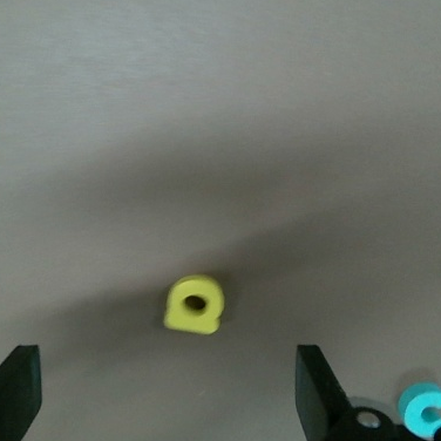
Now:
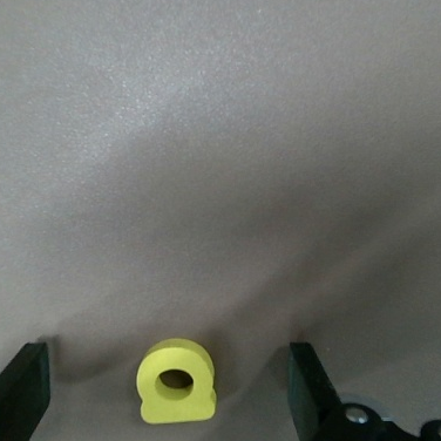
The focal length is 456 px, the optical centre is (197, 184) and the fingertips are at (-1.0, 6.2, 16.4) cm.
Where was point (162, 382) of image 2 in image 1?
[185, 302]
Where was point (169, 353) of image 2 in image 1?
[196, 284]
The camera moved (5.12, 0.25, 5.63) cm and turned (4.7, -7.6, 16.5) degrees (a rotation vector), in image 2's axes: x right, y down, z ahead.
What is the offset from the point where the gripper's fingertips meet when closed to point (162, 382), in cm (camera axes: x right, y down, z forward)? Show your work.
Same point in image 1: (185, 302)
Lens distortion: small
Without the rotation = (185, 302) rotated by (-4.7, 7.6, -16.5) degrees = (286, 334)
Parallax in x = 286 − 162 = 124 px
Pixels from centre = 286 − 197 = 89 px
Depth = (focal length × move right − pixels from centre × move ahead) / parallax = (456 × 5.12 − 89 × 5.63) / 124 = (2334.72 − 501.07) / 124 = 1833.65 / 124 = 14.8 cm
Right of the camera = (x − centre x) × depth / focal length = (162 − 197) × 14.8 / 456 = -1.1 cm
Down from the camera = (y − centre y) × depth / focal length = (382 − 184) × 14.8 / 456 = 6.4 cm
From the fingertips = (right, down, depth) − fingertips = (-1.1, 6.4, 14.8) − (-1.0, 6.2, 16.4) = (-0.1, 0.2, -1.6) cm
Between the fingers? yes
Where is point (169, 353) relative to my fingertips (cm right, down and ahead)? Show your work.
Same point in image 1: (196, 284)
Lens distortion: small
Without the rotation = (196, 284) rotated by (-4.7, 7.6, -16.5) degrees = (292, 312)
Parallax in x = 292 − 169 = 123 px
Pixels from centre = 292 − 197 = 95 px
Depth = (focal length × move right − pixels from centre × move ahead) / parallax = (456 × 5.12 − 95 × 5.63) / 123 = (2334.72 − 534.85) / 123 = 1799.87 / 123 = 14.6 cm
Right of the camera = (x − centre x) × depth / focal length = (169 − 197) × 14.6 / 456 = -0.9 cm
Down from the camera = (y − centre y) × depth / focal length = (353 − 184) × 14.6 / 456 = 5.4 cm
From the fingertips = (right, down, depth) − fingertips = (-0.9, 5.4, 14.6) − (-1.0, 6.2, 16.4) = (0.1, -0.8, -1.8) cm
Between the fingers? yes
